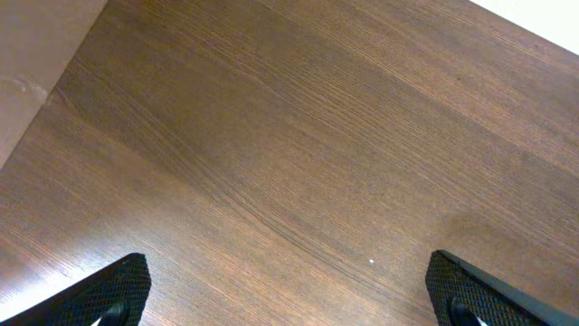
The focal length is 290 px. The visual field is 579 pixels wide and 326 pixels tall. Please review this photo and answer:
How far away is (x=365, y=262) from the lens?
39.1 centimetres

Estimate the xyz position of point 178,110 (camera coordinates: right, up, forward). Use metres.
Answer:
(-0.161, 0.076, 0.422)

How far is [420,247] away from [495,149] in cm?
16.7

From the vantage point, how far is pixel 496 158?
1.290 ft

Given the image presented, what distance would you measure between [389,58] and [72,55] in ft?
1.535

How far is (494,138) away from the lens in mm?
395

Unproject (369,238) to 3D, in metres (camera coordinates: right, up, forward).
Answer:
(0.106, -0.100, 0.394)

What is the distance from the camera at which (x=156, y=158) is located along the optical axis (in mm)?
418

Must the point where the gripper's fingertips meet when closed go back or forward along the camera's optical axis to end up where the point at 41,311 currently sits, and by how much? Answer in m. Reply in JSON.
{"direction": "back", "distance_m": 0.036}

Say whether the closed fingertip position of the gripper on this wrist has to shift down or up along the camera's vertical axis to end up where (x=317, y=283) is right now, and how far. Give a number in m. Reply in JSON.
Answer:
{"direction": "down", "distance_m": 0.127}

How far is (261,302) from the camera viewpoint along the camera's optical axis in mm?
394

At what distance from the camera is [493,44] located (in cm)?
40.5

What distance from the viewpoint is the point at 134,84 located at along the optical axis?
16.88 inches

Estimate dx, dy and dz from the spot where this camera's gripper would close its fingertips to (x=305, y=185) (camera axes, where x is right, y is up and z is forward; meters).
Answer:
(0.021, 0.004, 0.309)

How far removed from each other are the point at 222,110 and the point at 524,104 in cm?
41.7

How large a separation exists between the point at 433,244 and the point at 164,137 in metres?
0.400

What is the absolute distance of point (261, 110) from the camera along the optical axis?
0.416 metres

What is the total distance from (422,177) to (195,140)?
318 mm

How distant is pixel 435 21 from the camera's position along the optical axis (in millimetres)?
412

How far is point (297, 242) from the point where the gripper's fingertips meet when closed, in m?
0.312

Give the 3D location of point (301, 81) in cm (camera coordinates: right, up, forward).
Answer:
(1.5, 11.7, 41.6)

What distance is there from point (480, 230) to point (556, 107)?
0.648ft
